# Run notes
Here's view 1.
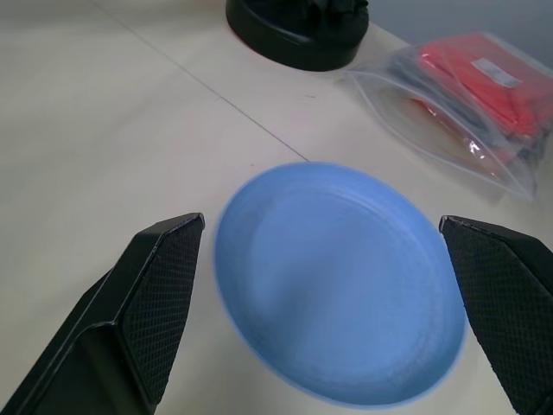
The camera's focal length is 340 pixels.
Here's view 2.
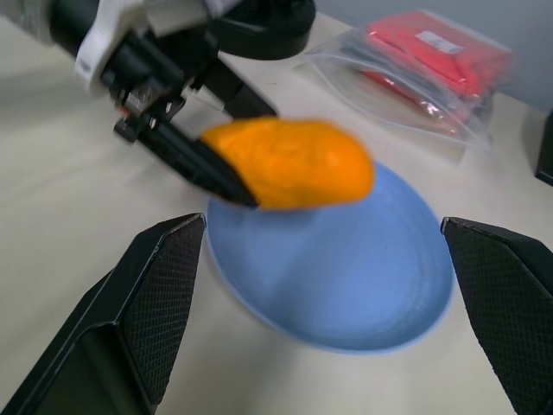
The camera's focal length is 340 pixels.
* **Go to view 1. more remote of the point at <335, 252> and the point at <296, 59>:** the point at <296, 59>
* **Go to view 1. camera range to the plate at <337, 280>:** 26.0 centimetres
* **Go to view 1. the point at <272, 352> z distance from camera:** 20.4 centimetres
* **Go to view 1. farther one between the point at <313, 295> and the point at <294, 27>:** the point at <294, 27>
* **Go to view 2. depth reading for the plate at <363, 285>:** 25.0 centimetres
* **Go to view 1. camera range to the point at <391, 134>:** 40.2 centimetres
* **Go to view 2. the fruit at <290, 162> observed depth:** 18.8 centimetres
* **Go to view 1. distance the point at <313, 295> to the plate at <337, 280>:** 2.6 centimetres
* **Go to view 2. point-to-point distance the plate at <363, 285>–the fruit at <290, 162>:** 11.8 centimetres
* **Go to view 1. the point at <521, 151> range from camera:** 38.9 centimetres
